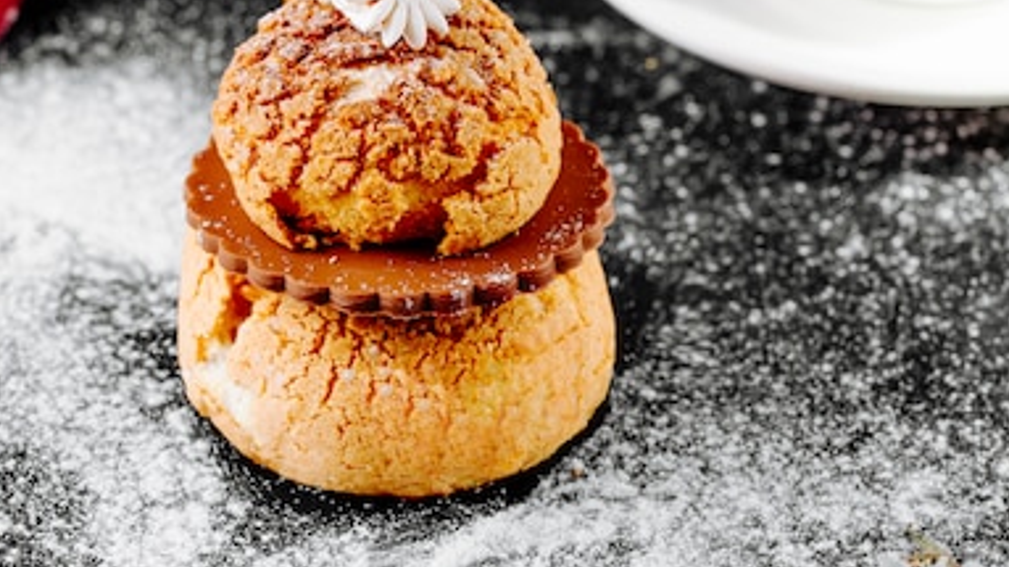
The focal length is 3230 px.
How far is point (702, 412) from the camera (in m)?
0.58
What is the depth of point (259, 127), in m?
0.53
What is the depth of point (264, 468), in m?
0.57
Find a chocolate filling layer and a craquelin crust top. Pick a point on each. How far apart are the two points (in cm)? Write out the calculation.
Chocolate filling layer: pixel (412, 265), depth ≈ 53.8 cm
Craquelin crust top: pixel (385, 127), depth ≈ 52.6 cm
Offset in the image plane ≈ 2.2 cm
Depth offset = 53.8 - 52.6 = 1.2 cm
Straight-line distance = sqrt(offset in the image plane^2 + depth offset^2) = sqrt(2.2^2 + 1.2^2) = 2.5 cm
